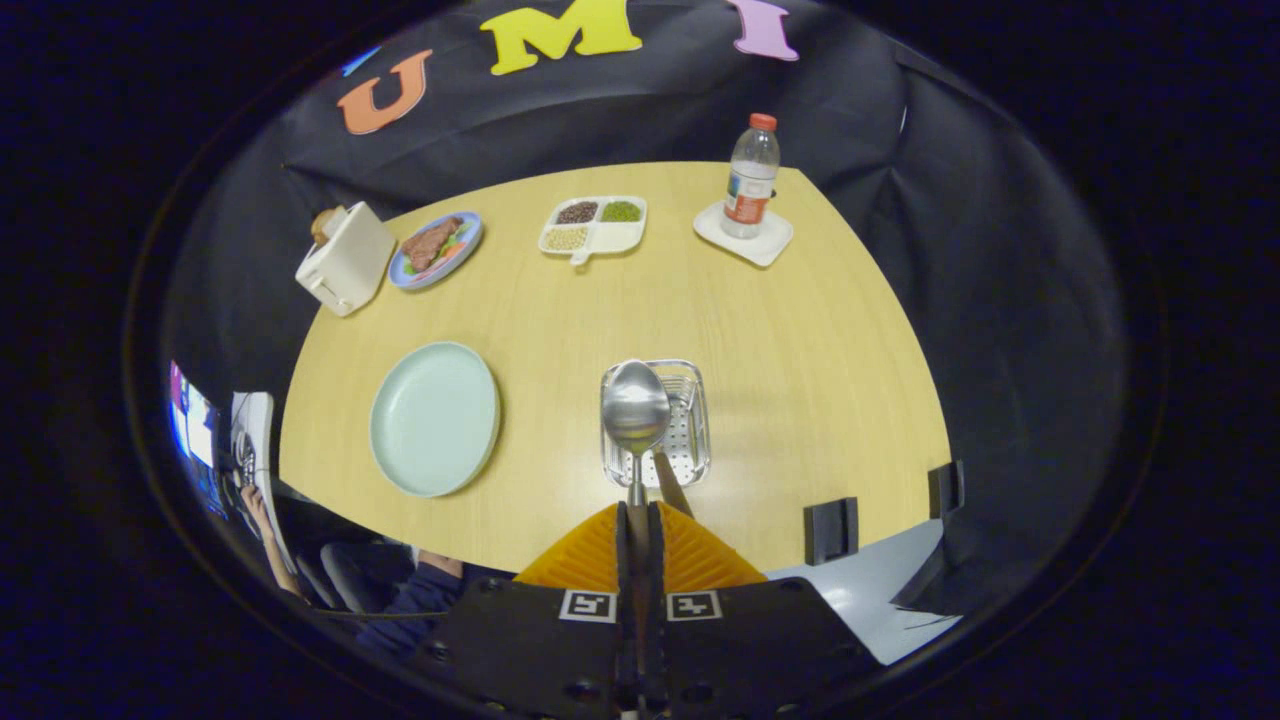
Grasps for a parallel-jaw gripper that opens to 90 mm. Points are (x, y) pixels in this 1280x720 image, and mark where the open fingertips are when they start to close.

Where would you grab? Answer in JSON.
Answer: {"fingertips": [[796, 539], [860, 524]]}

